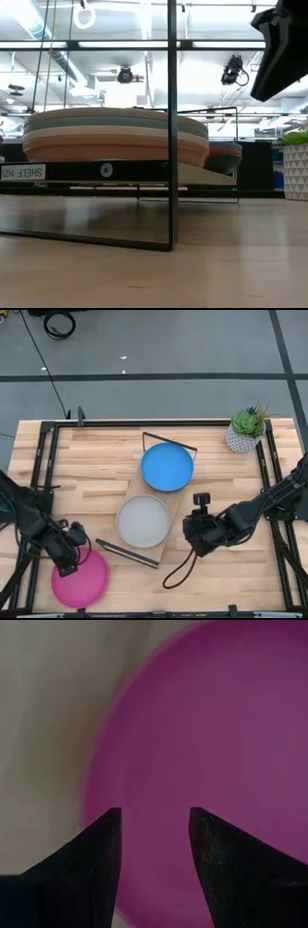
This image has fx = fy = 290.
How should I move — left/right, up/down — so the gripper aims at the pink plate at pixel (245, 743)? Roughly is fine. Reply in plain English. The offset is 6 cm right and 1 cm up.
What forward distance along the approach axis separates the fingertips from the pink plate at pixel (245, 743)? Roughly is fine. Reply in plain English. 7 cm more.
